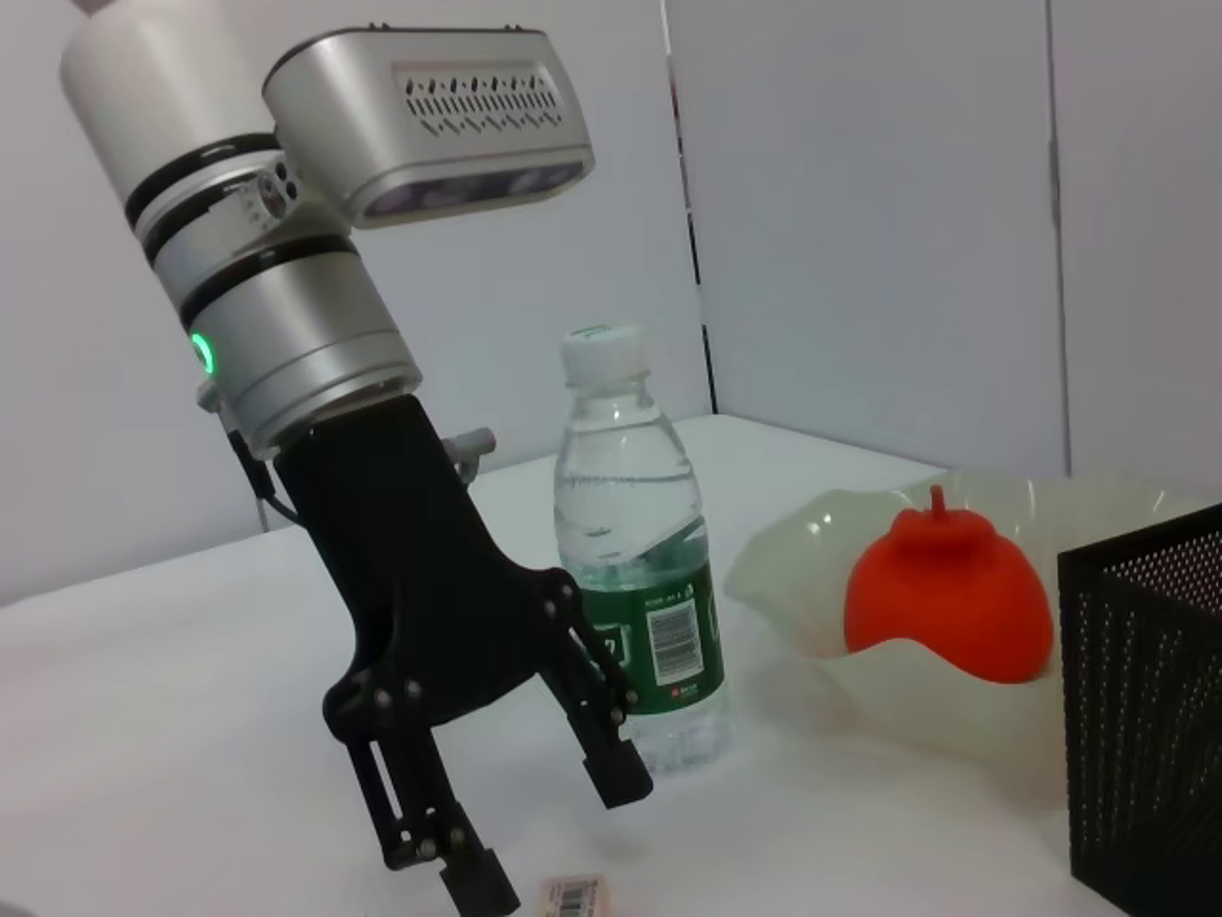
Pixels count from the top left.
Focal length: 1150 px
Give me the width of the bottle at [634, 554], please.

2.3 inches.

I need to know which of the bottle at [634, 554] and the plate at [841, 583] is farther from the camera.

The plate.

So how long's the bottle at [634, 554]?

7.0 inches.

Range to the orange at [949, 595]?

18.9 inches.

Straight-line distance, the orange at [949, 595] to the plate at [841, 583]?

3.2 inches.

